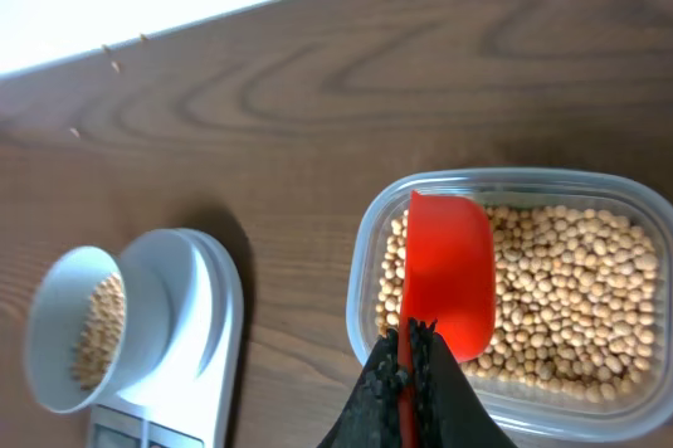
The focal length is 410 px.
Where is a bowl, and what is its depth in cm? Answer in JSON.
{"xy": [88, 264], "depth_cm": 33.1}
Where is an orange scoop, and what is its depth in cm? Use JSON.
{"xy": [448, 290], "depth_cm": 11.8}
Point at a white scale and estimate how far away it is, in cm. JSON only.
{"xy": [166, 414], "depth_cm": 32.9}
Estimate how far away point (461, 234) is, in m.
0.127
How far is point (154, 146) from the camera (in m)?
0.441
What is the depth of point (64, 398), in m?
0.288
